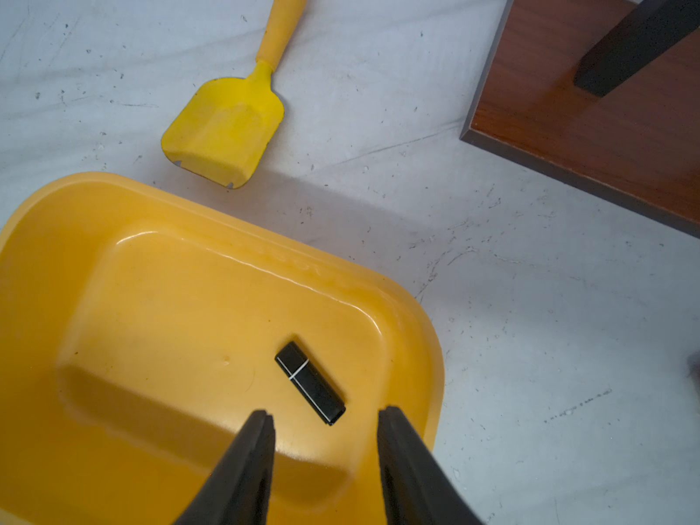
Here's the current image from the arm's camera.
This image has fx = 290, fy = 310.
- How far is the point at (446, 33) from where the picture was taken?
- 0.258 metres
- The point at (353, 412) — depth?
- 0.208 metres
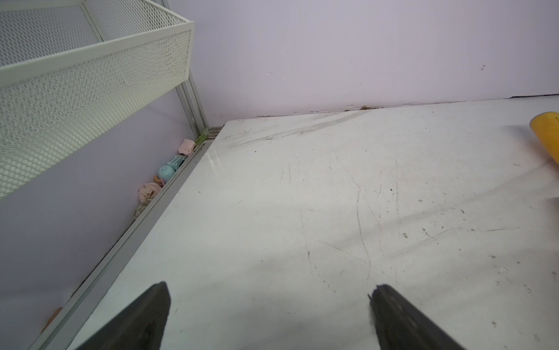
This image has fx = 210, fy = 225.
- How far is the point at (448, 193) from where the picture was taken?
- 0.244 metres
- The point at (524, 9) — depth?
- 0.310 metres
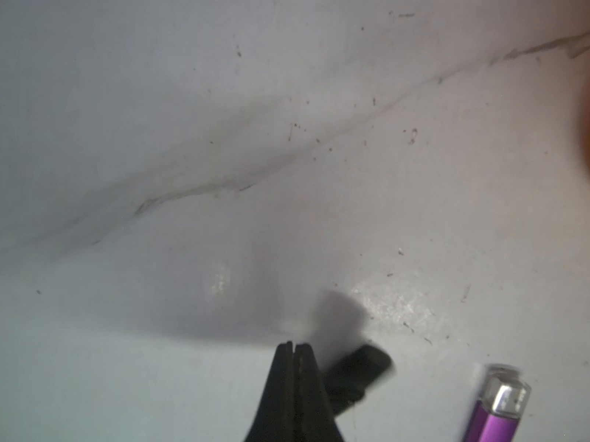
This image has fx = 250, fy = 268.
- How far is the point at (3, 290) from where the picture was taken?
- 0.110 metres
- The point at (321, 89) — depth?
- 0.091 metres
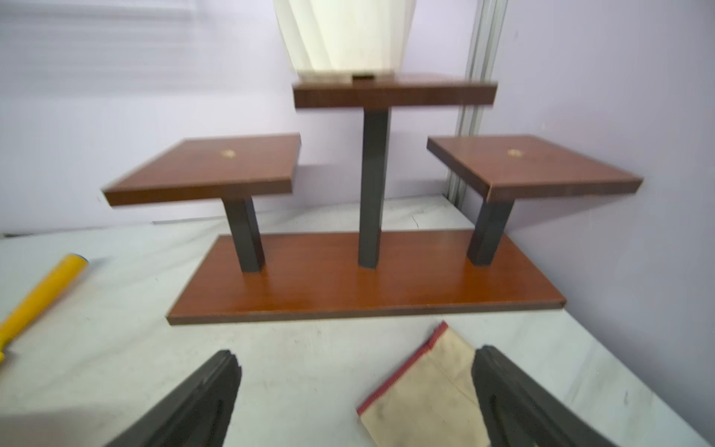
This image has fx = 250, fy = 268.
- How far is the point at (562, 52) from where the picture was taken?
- 0.307 metres
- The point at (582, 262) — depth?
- 0.306 metres
